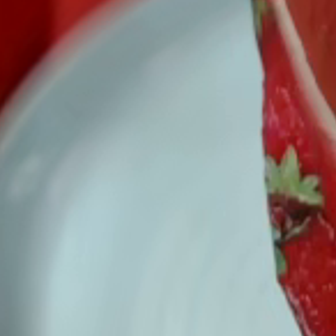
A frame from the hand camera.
Question: I'd like the distance from the camera to the spot at pixel (210, 259). [cm]
Answer: Looks like 15.6 cm.

Question: I'd like the distance from the camera to the spot at pixel (256, 328). [cm]
Answer: Looks like 15.5 cm.

Question: I'd like the distance from the camera to the spot at pixel (14, 116). [cm]
Answer: Looks like 15.7 cm.

